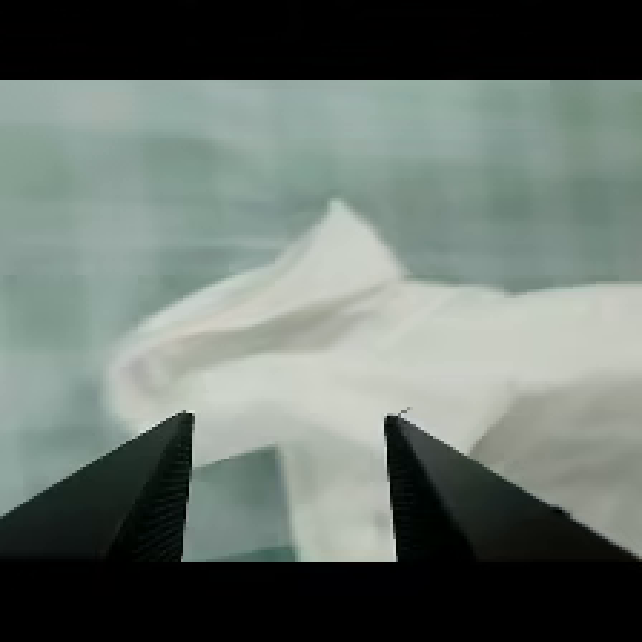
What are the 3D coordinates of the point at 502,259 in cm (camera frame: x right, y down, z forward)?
(13.7, -4.9, 46.1)

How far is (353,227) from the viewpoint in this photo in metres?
0.411

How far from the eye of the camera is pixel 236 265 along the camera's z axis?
0.375 meters

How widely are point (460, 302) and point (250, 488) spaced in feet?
0.593

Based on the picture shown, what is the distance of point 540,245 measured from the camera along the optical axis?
47.8cm

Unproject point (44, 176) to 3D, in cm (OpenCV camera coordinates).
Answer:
(-12.4, -7.6, 33.4)

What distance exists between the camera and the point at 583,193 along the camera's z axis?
1.650 ft

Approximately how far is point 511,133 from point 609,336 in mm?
160

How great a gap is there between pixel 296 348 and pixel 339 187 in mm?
100

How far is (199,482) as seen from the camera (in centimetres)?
35.6

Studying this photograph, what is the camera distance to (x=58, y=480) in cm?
32.7

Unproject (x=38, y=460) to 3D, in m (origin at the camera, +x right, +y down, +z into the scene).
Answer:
(-0.122, 0.060, 0.323)

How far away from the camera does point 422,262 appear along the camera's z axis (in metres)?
0.431

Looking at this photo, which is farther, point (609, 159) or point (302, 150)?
point (609, 159)

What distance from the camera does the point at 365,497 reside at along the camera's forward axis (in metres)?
0.397

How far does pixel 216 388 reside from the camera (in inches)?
14.41

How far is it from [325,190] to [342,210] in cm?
1.6

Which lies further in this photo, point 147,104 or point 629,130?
point 629,130

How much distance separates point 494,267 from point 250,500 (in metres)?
0.223

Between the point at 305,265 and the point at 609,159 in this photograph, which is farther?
the point at 609,159

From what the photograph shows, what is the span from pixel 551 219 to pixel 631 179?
97 mm
